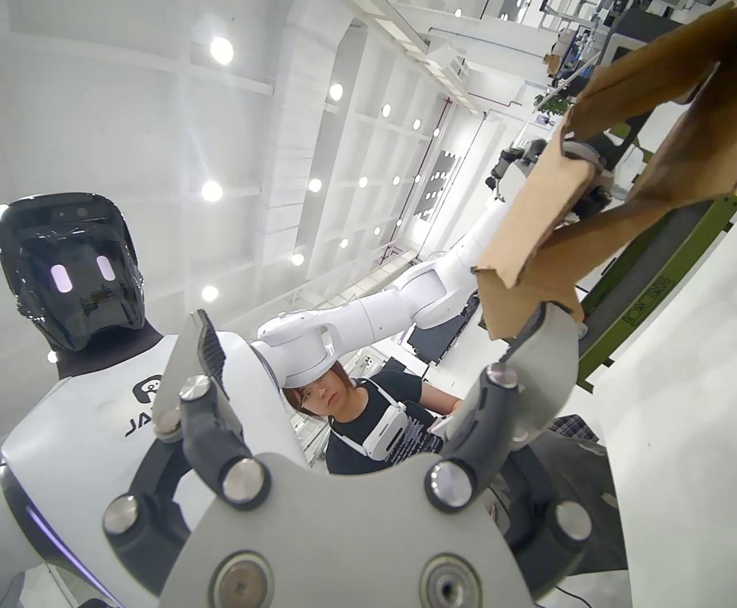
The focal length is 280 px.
Query: Does the spot at pixel 82,343 appear deeper in the image than the spot at pixel 71,115? Answer yes or no.
Result: no
Query: Find the distance between the spot at pixel 464,201 and the camera. I need it in mm. No need to be exact.
Result: ~6439 mm
Query: Where along the depth axis is the spot at pixel 269,348, counting from the camera in mm? No need to be exact.
Result: ~464 mm
Query: Is the spot at pixel 518,434 farther from the camera than the spot at pixel 610,53, or is it the other way around?
Result: the spot at pixel 610,53
Query: Report the depth value at the spot at pixel 338,125. I need it in mm. No need to be exact.
Result: ~4440 mm
Query: Find the distance between the spot at pixel 338,125 and the spot at pixel 82,343. I need it in mm. No need to be exact.
Result: ~4960 mm
Query: Now find how far the spot at pixel 610,53 is from the spot at pixel 71,115. I need it in mm. No need to be exact.
Result: ~4050 mm
